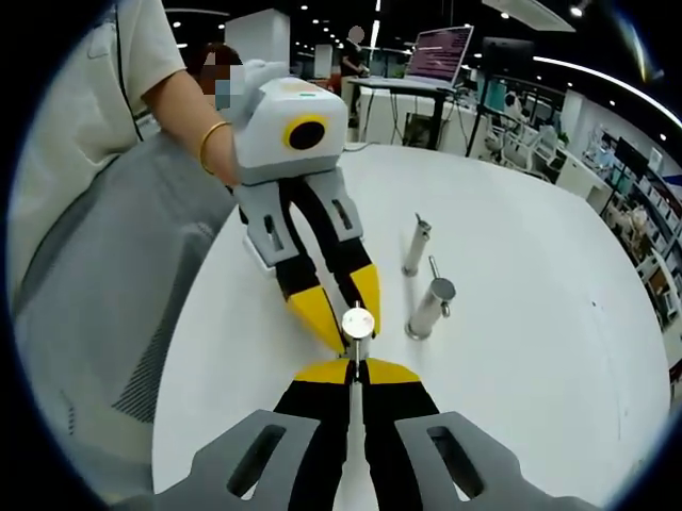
Q: I want to know how far pixel 181,172 is from the camera. Answer in inches. Leave out the unit.
A: 8.8
Q: Pixel 189,258: how much farther than the thin cotter pin located at 356,347? Answer in inches. Leave out the unit.
A: 4.5
Q: Which is farther away in this picture, pixel 544,281 or pixel 439,422?
A: pixel 544,281
Q: Depth reading at pixel 417,367? Answer in inches. Leave out the unit.
A: 6.5
